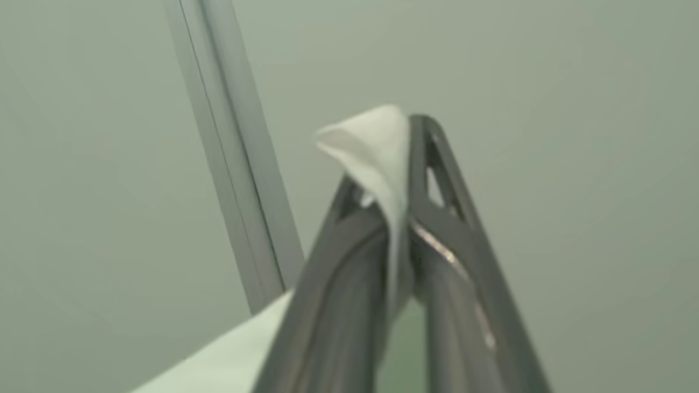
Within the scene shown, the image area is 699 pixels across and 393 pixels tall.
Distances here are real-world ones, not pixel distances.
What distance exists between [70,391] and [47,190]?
219 mm

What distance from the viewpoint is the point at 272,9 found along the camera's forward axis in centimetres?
56.7

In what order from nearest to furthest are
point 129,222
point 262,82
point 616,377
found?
point 616,377 < point 262,82 < point 129,222

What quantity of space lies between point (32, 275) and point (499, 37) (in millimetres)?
564

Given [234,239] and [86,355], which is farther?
[86,355]

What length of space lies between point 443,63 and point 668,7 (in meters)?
0.205

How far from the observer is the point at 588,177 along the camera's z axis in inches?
19.71

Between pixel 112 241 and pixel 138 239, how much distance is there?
3.0cm

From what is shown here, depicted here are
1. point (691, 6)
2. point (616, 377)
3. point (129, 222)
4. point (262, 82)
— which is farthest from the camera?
point (129, 222)

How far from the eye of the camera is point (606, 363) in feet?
1.712

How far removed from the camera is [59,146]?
0.647m

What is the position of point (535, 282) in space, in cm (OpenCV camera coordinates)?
(17.0, 7.9, 53.0)

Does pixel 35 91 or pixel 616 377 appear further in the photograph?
pixel 35 91

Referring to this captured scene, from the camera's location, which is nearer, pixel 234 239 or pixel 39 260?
pixel 234 239

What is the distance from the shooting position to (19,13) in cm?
63.9

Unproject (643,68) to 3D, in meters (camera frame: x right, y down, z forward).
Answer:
(0.258, -0.111, 0.470)

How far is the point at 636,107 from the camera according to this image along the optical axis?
0.477 metres

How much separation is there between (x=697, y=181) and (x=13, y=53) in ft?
2.337

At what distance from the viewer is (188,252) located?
2.056 ft

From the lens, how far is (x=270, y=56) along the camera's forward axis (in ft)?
1.888

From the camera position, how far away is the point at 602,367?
1.718 ft

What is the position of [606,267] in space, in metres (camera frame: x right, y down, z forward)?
(0.230, 0.064, 0.509)

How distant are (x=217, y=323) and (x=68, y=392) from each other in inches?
7.75
